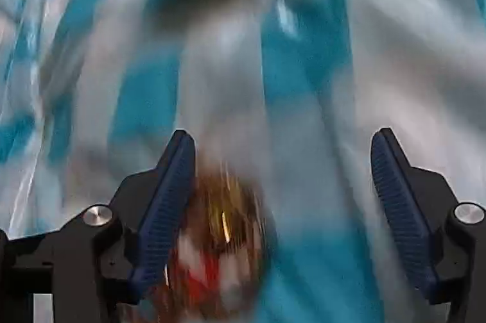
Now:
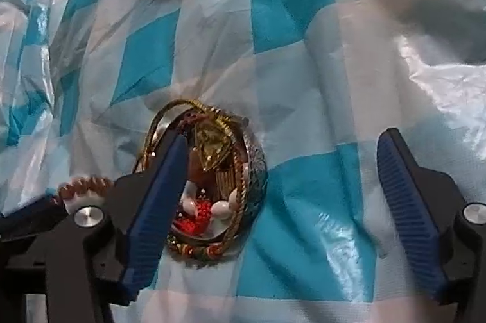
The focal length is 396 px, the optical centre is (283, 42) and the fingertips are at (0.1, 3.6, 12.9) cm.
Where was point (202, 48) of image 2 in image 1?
[209, 97]
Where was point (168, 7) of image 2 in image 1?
[170, 44]
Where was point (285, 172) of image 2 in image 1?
[298, 242]
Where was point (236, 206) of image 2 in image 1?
[247, 271]
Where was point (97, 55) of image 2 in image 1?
[92, 84]
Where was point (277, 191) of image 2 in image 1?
[289, 261]
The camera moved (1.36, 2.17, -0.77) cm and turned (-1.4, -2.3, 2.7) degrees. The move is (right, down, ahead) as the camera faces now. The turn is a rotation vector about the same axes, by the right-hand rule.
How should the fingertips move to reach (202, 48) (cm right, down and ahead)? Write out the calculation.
Match in image 1: (209, 97)
Lens distortion: small
With the camera's turn undone = (209, 97) rotated by (1.4, 2.3, -2.7) degrees = (228, 90)
Disparity in y = 90 - 48 = 42 px
Pixels from centre = 90 - 42 = 48 px
Depth = (focal length * move down - pixels from centre * move ahead) / disparity = (396 * 2.17 - 48 * (-0.77)) / 42 = (859.32 - (-36.96)) / 42 = 896.28 / 42 = 21.3 cm
Right of the camera = (x - centre x) * depth / focal length = (202 - 283) * 21.3 / 396 = -4.4 cm
Down from the camera = (y - centre y) * depth / focal length = (48 - 42) * 21.3 / 396 = 0.3 cm
From the fingertips = (right, down, depth) - fingertips = (-4.4, 0.3, 21.3) - (0.1, 3.6, 12.9) = (-4.5, -3.3, 8.4) cm
Between the fingers? no
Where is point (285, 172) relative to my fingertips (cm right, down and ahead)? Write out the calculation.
Match in image 1: (298, 242)
Lens distortion: too large to triangulate
Depth: about 14.6 cm
Right of the camera: about 0.1 cm
Down from the camera: about 5.0 cm
From the fingertips = (right, down, depth) - fingertips = (0.1, 5.0, 14.6) - (0.1, 3.6, 12.9) = (0.0, 1.4, 1.7) cm
Between the fingers? maybe
